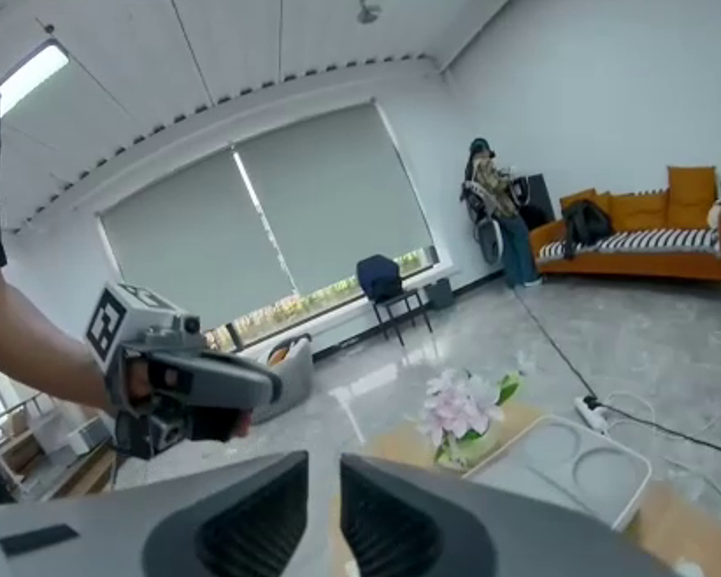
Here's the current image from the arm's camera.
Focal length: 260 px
camera-to-spot at 455,362 distance:
6.0 feet
the spot at 232,165 distance to camera:
8.8 feet
depth reading for the spot at 439,318:
9.2 feet
the spot at 328,148 rearward offset from the spot at 514,383:
8.4 feet
